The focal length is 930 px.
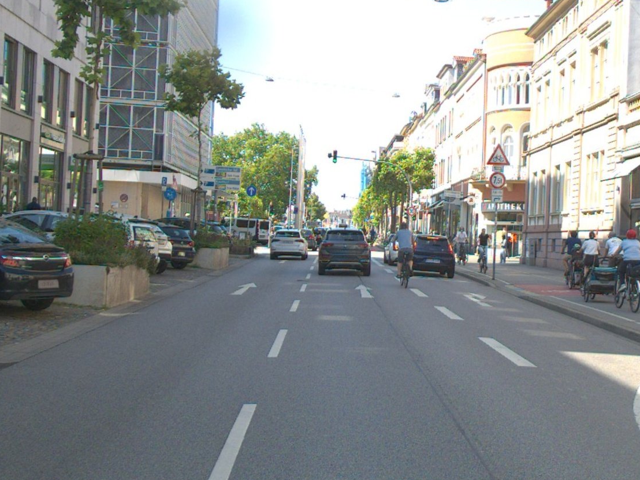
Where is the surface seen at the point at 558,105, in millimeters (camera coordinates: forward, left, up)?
(44337, -11553, 6180)

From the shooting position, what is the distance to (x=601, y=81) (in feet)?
122

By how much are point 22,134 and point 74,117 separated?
22.6 feet

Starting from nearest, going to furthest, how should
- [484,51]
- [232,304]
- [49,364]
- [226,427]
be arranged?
1. [226,427]
2. [49,364]
3. [232,304]
4. [484,51]

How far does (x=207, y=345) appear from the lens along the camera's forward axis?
41.8ft

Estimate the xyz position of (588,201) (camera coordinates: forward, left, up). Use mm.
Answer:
(38167, -11205, 1528)

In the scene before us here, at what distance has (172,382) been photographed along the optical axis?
376 inches

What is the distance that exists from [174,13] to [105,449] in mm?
13420

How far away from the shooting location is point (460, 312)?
61.6 feet

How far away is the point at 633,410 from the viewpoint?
861 cm

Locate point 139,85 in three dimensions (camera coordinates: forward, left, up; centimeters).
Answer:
(6957, 1319, 1079)

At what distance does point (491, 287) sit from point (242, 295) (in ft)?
35.2

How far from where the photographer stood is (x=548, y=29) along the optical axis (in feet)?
155

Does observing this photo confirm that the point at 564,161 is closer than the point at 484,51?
Yes

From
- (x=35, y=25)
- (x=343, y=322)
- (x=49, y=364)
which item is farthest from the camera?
(x=35, y=25)

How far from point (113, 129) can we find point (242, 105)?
3605 cm

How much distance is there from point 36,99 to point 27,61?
5.17ft

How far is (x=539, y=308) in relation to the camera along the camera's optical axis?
21.4 m

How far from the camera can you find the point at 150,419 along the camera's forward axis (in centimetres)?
767

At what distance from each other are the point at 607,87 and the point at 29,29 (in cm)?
2377

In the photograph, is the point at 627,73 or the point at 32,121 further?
the point at 32,121

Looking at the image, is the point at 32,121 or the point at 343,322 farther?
the point at 32,121

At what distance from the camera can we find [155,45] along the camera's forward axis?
228ft
